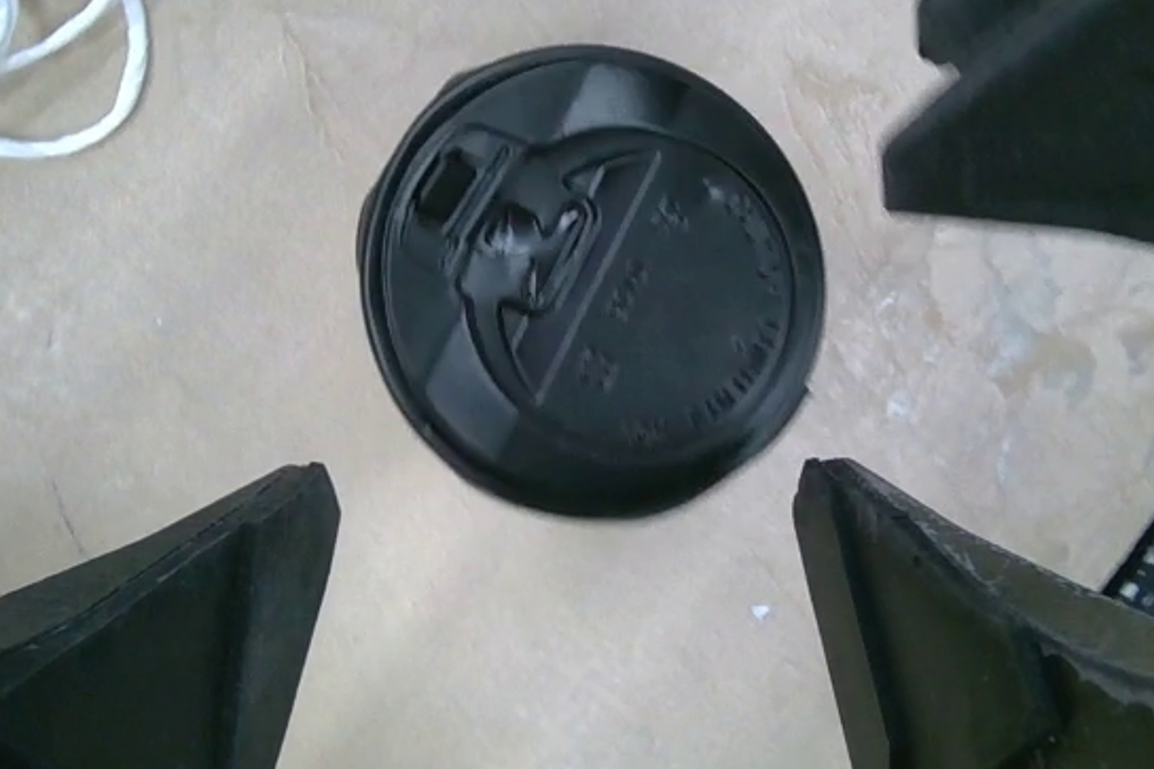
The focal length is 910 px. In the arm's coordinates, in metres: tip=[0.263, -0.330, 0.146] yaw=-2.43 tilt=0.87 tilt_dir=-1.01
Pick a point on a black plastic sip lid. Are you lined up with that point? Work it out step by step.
Black plastic sip lid: pixel (593, 295)
Spot straight below the gripper: (559, 469)
Error right in the picture: about 0.006 m
Error up in the picture: about 0.031 m
Picture right, in the arm's axes = (cos(yaw), sin(yaw)) = (cos(-2.43), sin(-2.43)) = (-0.757, -0.653)
Picture up, in the arm's axes = (-sin(yaw), cos(yaw)) = (0.653, -0.757)
Move = error right * picture right + error up * picture up = 0.006 * (-0.757, -0.653) + 0.031 * (0.653, -0.757) = (0.016, -0.027) m
New position = tip + move = (0.263, -0.330) + (0.016, -0.027) = (0.279, -0.357) m
Distance to move = sqrt(0.016^2 + (-0.027)^2) = 0.031 m
Lined up (within 0.02 m)? 0.031 >= 0.02, so no
